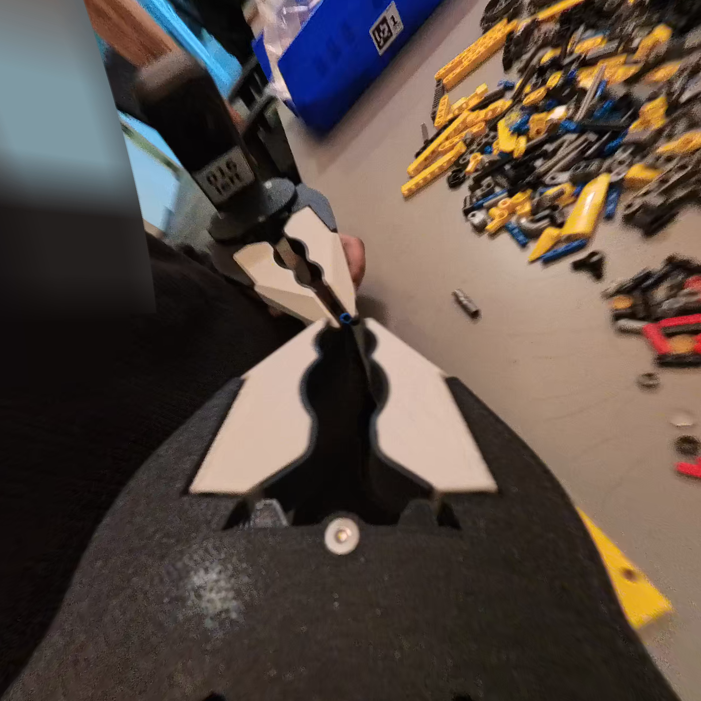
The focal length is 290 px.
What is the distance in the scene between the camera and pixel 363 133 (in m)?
0.382

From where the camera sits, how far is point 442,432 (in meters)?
0.077

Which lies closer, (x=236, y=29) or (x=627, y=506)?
(x=627, y=506)

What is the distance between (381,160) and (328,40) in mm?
174

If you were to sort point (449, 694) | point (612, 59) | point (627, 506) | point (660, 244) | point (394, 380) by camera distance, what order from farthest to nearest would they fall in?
point (612, 59)
point (660, 244)
point (627, 506)
point (394, 380)
point (449, 694)

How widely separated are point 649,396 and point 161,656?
197 millimetres

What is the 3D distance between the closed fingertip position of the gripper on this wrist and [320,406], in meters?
0.099

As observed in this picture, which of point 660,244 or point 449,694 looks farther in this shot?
point 660,244

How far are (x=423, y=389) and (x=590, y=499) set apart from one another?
0.119 metres

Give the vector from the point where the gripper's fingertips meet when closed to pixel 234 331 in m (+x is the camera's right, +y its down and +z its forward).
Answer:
(-0.114, -0.004, 0.136)

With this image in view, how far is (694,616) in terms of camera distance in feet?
0.367

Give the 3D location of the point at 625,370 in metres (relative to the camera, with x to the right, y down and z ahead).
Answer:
(0.139, 0.010, 0.148)

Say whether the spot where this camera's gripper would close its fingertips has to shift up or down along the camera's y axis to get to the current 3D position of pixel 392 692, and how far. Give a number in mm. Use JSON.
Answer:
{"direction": "down", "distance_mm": 57}

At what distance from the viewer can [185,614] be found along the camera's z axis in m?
0.043

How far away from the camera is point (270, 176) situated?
3.390ft

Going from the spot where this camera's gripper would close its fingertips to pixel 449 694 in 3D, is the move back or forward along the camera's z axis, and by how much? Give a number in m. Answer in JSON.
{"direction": "back", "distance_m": 0.116}

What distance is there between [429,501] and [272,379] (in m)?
0.057

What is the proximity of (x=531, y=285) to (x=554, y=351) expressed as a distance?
4.8cm

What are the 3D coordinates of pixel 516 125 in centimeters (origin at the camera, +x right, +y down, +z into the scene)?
(12.7, -17.3, 22.6)

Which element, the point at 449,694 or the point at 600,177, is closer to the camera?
the point at 449,694

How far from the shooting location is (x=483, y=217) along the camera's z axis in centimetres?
22.1

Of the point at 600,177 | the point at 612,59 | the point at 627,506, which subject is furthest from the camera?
the point at 612,59

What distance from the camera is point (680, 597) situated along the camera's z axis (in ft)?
0.378

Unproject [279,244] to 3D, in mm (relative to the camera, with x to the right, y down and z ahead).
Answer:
(-56, -83, 231)

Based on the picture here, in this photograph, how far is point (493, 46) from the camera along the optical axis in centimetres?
28.2

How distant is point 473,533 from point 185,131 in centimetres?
24.3

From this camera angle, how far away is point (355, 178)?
1.169 feet
